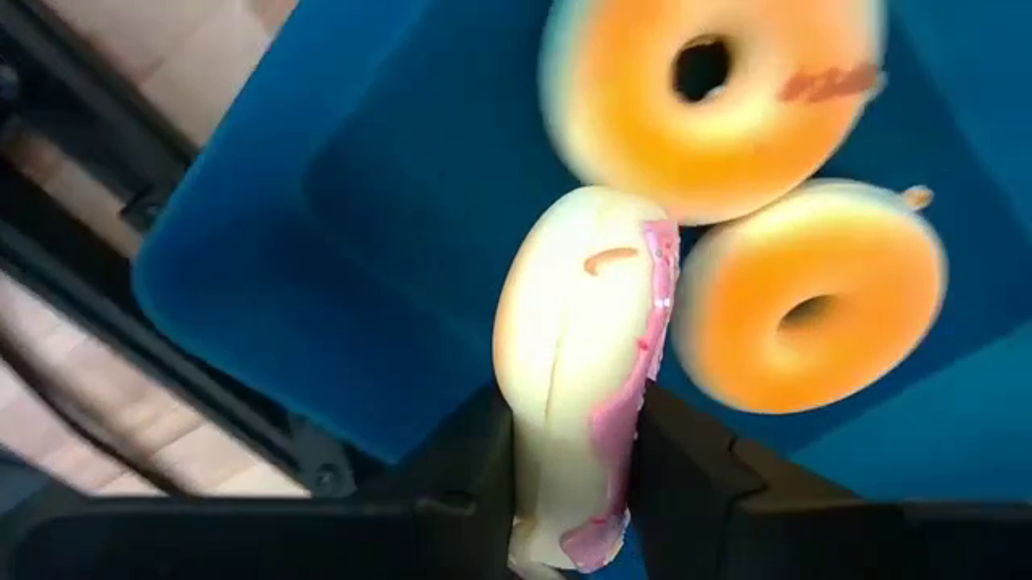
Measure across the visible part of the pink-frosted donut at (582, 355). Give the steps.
Real size: about 2.5 cm
Edges: (494, 361), (644, 392)
Size in the image = sqrt((644 - 494)^2 + (392 - 361)^2) = 153 px
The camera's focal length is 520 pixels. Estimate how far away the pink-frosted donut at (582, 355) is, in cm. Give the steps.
Distance from the camera = focal length * real size / size in the image = 520 * 2.5 / 153 = 8.5 cm
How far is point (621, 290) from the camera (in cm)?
8.2
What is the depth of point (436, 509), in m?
0.038
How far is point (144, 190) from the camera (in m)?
0.161
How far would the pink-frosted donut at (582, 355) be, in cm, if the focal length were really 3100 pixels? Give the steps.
Distance from the camera = focal length * real size / size in the image = 3100 * 2.5 / 153 = 50.7 cm
